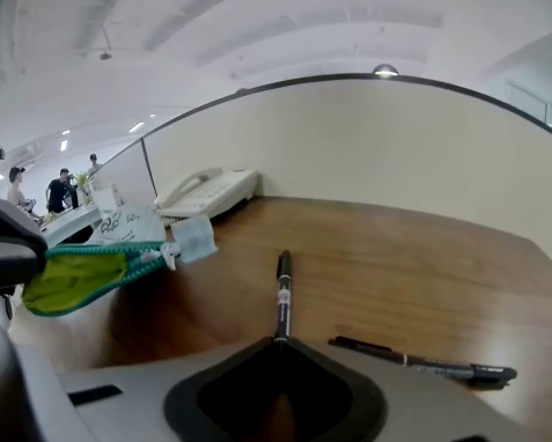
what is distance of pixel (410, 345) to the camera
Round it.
0.09 m

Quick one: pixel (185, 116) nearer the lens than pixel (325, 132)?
no

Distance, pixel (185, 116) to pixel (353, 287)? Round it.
0.62 m

